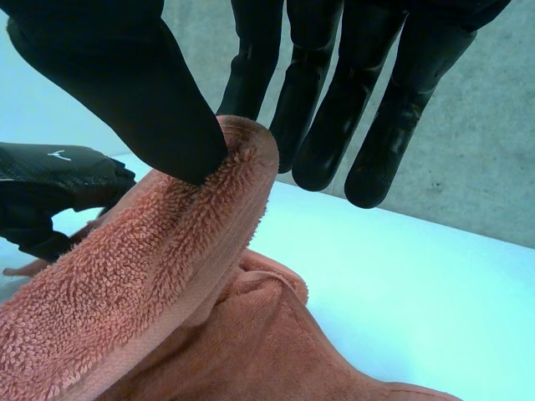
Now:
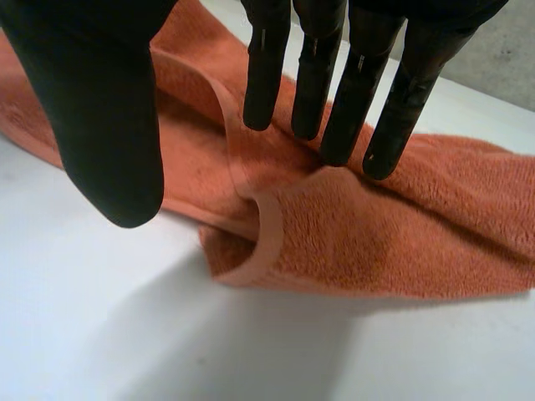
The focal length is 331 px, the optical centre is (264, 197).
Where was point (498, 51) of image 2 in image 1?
[429, 184]
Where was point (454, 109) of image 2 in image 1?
[405, 248]
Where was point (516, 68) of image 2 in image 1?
[449, 198]
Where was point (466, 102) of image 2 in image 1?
[414, 236]
